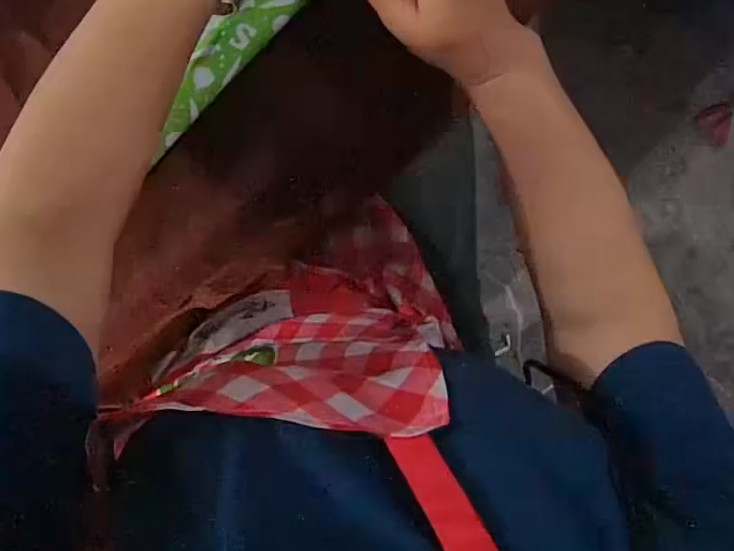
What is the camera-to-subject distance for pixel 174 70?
25.5 centimetres

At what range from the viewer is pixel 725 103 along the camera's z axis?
1019 mm

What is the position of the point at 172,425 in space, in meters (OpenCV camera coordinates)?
(-0.083, 0.068, 0.230)

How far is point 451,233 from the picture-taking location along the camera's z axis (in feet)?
1.695

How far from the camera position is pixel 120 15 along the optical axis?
0.212m

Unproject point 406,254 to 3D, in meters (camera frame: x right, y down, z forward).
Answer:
(0.035, -0.018, 0.496)

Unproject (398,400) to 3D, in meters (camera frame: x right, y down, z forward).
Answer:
(0.015, 0.058, 0.256)

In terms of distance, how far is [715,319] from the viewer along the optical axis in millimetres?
1232

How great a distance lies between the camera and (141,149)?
0.257 meters

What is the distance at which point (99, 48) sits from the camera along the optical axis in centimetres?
20.6

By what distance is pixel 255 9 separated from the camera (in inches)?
11.37

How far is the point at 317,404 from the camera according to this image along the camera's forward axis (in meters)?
0.241
